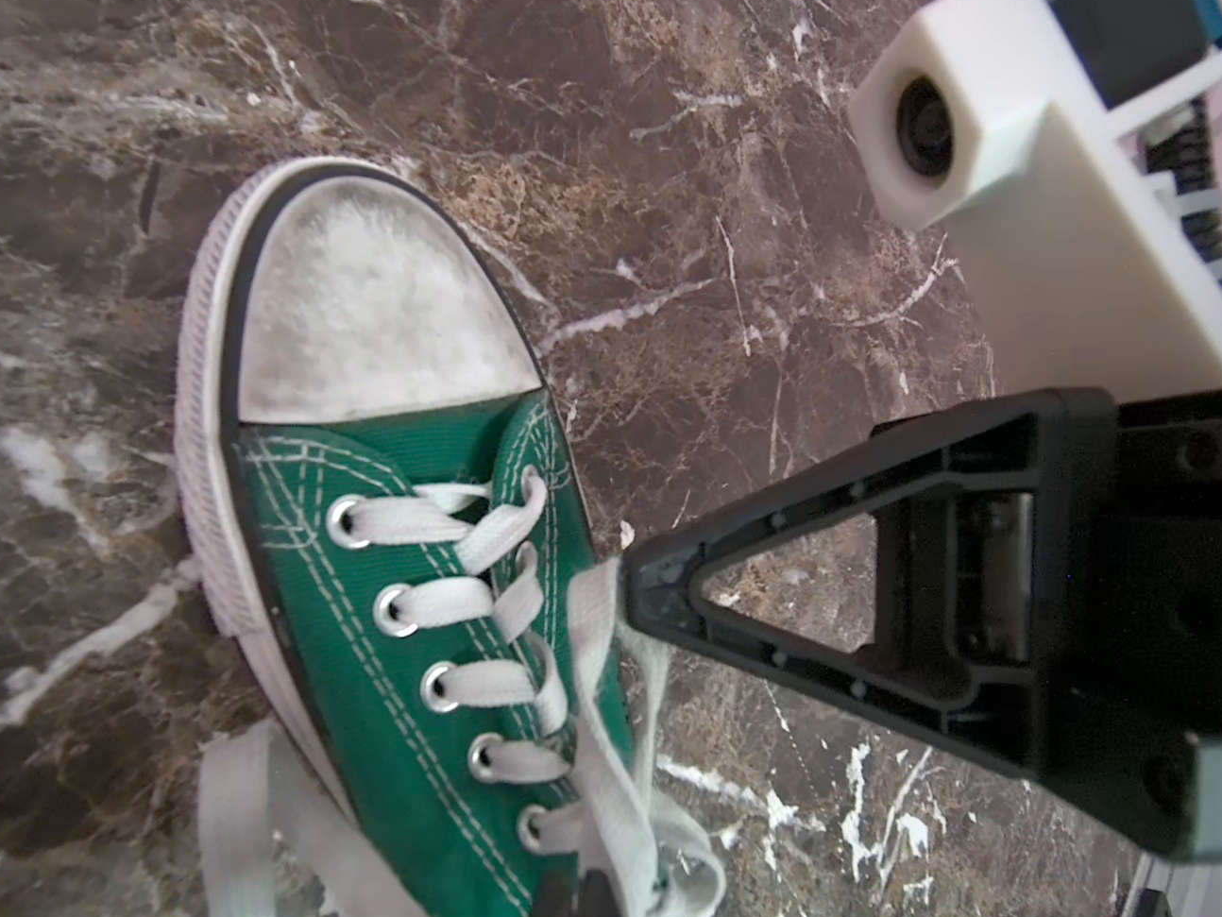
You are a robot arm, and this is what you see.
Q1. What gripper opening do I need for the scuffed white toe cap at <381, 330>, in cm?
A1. About 5.3 cm

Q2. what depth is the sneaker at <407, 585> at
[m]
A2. About 0.124 m

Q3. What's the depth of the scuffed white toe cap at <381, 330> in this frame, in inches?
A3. About 5.0 in

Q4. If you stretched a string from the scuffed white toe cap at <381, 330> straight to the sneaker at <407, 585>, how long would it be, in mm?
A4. About 48 mm

